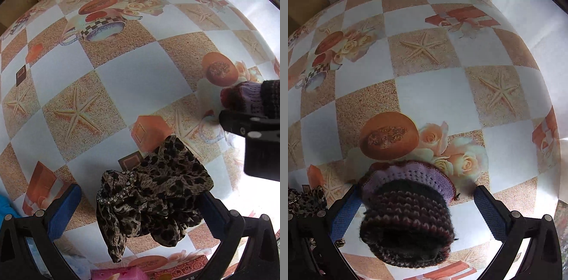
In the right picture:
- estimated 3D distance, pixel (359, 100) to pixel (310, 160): 9 cm
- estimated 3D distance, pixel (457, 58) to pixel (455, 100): 5 cm
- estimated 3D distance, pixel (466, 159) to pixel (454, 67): 9 cm
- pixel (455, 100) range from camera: 11 cm
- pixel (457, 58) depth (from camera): 11 cm
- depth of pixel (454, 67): 11 cm
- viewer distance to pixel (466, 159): 11 cm
